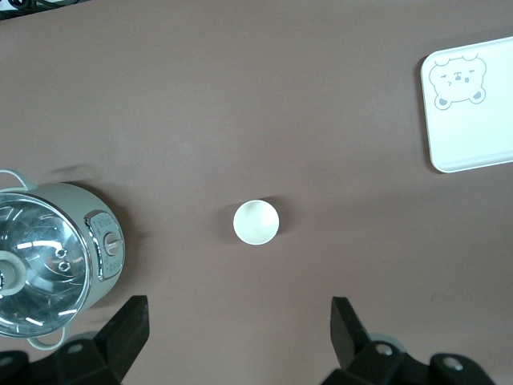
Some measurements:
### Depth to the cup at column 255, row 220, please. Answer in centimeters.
57.1

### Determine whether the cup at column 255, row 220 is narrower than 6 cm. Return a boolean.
False

